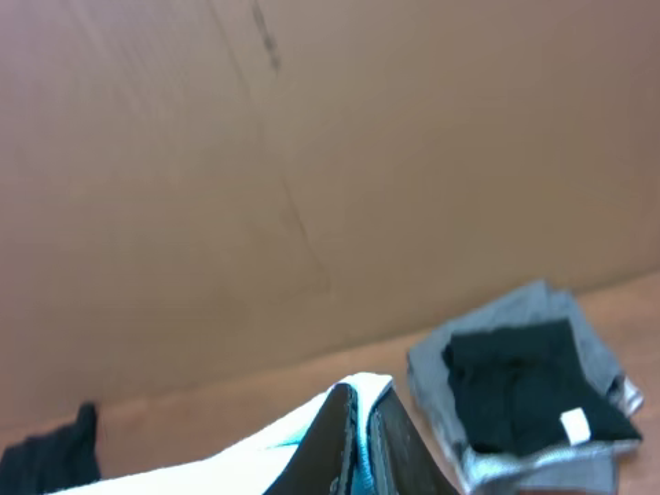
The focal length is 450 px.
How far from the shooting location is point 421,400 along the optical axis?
2.142ft

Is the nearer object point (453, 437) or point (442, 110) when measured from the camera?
point (453, 437)

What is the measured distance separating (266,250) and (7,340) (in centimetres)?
51.1

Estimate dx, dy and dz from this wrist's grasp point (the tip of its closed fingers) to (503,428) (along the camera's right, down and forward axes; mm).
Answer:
(211, 191, 445)

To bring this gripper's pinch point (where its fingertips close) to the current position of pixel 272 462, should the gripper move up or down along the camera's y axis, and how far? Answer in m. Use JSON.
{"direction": "down", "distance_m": 0.023}

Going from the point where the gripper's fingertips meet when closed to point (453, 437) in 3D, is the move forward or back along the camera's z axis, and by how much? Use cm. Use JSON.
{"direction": "forward", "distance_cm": 47.1}

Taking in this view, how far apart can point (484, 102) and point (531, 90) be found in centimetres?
6.7

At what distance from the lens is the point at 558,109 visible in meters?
0.618

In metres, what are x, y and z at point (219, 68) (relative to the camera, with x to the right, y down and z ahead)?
(-0.138, -0.226, 0.571)

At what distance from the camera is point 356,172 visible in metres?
0.666

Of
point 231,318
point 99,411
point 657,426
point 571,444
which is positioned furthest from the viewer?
point 99,411

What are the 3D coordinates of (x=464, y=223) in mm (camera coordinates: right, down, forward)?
(224, -40, 728)

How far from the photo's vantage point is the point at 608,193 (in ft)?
2.304

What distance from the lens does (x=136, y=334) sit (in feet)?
2.760

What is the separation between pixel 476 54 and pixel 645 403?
554mm

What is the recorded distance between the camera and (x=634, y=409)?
613 millimetres

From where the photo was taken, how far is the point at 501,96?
23.78 inches

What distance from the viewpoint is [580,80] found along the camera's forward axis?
0.593 meters

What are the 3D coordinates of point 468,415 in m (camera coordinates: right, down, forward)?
(0.183, 0.222, 0.574)

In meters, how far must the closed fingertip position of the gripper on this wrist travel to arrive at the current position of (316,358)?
0.818

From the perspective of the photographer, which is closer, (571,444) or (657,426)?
(571,444)

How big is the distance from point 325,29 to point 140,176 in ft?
1.077

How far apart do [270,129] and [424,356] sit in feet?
1.353

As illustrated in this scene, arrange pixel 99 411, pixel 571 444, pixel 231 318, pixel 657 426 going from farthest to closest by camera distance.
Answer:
pixel 99 411, pixel 231 318, pixel 657 426, pixel 571 444

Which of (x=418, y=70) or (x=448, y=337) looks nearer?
(x=418, y=70)

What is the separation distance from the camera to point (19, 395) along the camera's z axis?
936mm

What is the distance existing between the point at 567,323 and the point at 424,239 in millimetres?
254
